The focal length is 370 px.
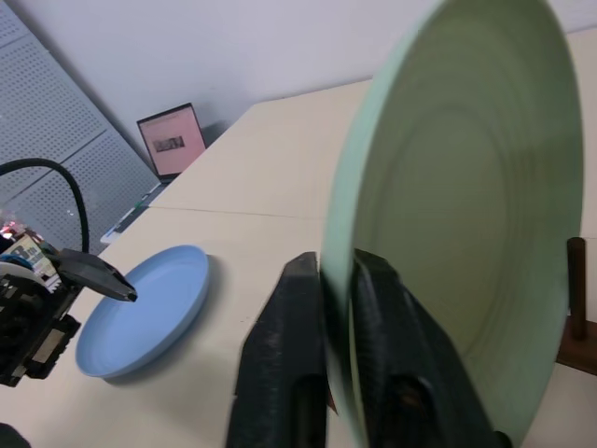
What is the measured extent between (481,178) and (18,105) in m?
1.227

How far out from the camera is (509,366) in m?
0.175

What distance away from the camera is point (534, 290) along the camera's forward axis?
0.613ft

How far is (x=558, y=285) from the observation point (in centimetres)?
18.8

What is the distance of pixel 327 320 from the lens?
0.265ft

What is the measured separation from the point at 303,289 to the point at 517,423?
0.497 ft

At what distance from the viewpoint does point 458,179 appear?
14.9cm

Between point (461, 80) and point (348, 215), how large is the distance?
9.1cm

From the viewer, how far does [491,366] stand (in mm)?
172

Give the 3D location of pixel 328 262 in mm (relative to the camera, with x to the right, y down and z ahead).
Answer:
(7, 8, 80)

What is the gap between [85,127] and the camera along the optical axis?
113.7 cm

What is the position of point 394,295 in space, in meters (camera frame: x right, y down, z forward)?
(0.019, 0.013, 0.072)

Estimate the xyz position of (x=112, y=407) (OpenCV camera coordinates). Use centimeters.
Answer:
(-18.9, 18.5, 38.1)

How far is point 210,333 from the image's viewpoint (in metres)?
0.394

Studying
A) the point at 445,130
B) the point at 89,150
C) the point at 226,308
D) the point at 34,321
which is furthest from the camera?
the point at 89,150

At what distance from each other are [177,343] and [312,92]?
593mm

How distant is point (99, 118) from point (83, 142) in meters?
0.103

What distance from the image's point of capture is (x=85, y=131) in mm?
1138

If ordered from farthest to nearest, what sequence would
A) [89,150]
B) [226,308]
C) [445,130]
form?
[89,150], [226,308], [445,130]

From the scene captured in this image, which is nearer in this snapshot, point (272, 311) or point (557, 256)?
point (272, 311)

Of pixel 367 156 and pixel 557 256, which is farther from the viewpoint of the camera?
pixel 557 256

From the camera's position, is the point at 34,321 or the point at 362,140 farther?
the point at 34,321

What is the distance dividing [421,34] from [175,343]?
0.393 metres
